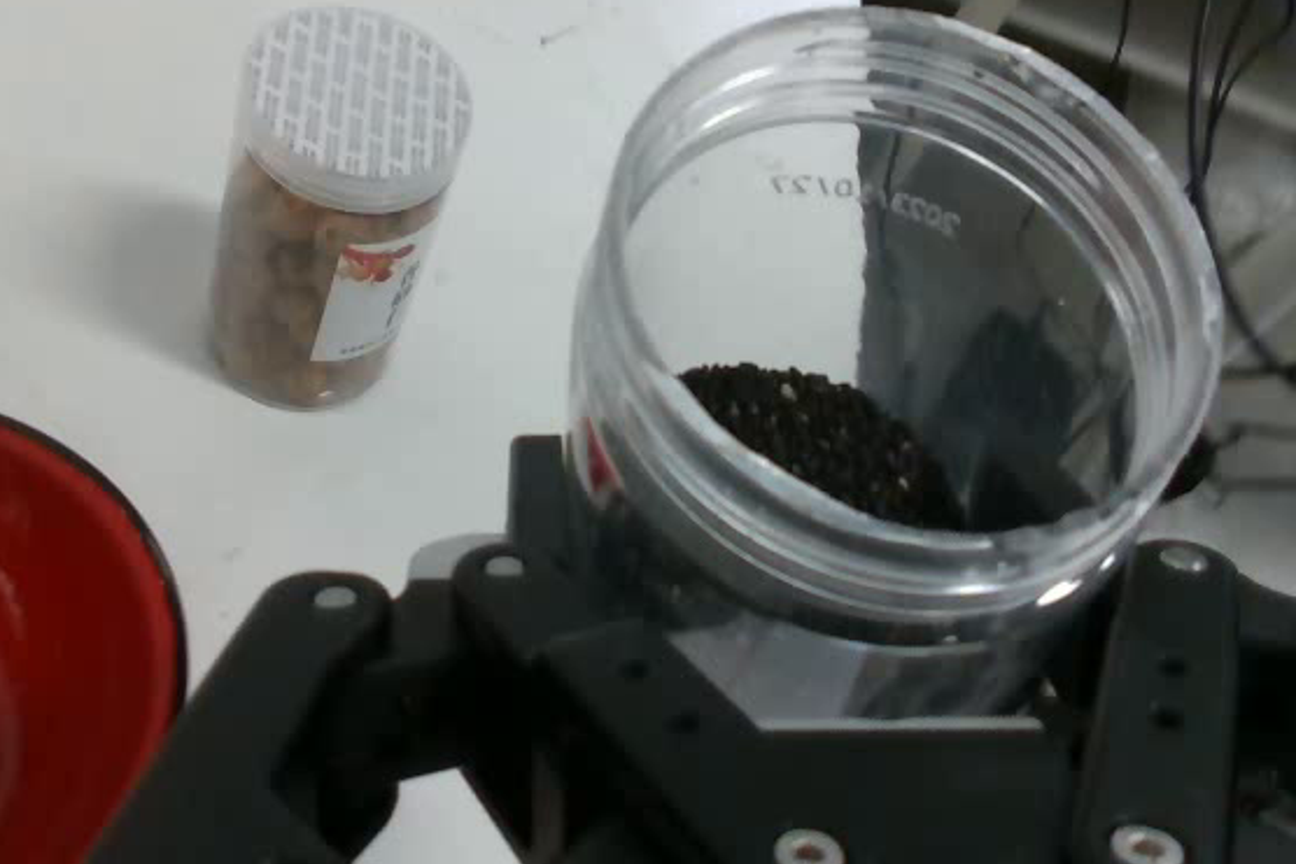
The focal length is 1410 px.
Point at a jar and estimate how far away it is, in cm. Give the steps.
Location: (355, 110)
Endpoints: (227, 193), (434, 225)
Size in the image = sqrt((434 - 227)^2 + (225 - 193)^2) = 209 px
Real size ≈ 6.1 cm
Distance from the camera = focal length * real size / size in the image = 1410 * 6.1 / 209 = 41.2 cm
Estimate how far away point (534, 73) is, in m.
0.589
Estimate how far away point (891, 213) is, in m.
0.188
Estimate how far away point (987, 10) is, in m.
1.256
